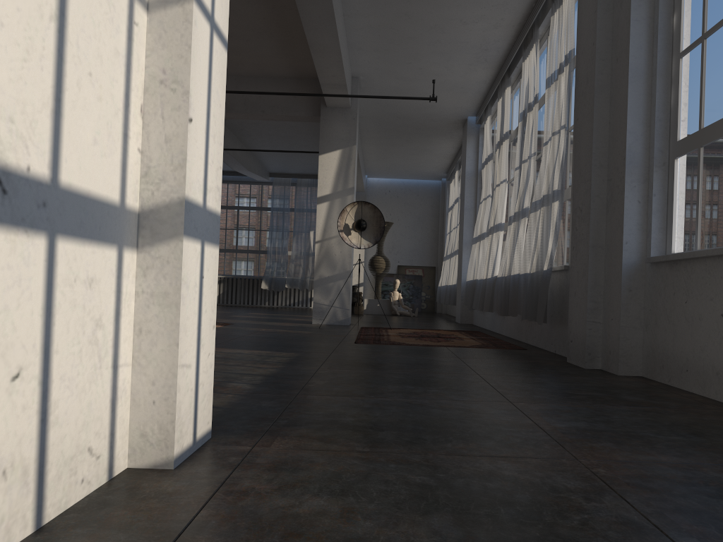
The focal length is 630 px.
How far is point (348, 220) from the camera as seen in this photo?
9.53 meters

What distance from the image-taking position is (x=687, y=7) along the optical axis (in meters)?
4.34

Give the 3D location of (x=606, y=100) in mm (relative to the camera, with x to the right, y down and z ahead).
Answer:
(1736, -1463, 4967)

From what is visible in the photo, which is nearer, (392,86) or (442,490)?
(442,490)

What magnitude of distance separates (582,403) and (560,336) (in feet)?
9.42

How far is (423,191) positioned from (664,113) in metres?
14.5

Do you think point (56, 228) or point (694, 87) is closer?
point (56, 228)

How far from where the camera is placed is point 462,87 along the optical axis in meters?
10.3

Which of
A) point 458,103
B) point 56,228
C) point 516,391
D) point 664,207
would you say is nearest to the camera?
point 56,228

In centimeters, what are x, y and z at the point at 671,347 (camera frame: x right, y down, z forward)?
(187, 41, 412)

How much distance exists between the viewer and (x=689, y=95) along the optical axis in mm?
4255

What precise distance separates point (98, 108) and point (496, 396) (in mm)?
2470

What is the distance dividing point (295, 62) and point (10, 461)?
29.6 ft

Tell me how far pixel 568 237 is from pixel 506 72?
154 inches

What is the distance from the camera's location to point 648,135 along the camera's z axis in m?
4.60

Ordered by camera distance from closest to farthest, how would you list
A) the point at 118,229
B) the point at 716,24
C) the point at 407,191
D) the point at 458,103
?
the point at 118,229, the point at 716,24, the point at 458,103, the point at 407,191

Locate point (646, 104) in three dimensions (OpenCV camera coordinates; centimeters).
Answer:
(190, -133, 460)

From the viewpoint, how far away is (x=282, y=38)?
8.56 m

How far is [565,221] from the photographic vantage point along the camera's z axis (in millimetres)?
6418

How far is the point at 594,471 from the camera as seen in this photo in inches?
78.1

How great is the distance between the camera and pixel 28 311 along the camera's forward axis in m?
1.29

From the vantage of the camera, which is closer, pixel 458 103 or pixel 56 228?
pixel 56 228

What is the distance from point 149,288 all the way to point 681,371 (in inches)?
133
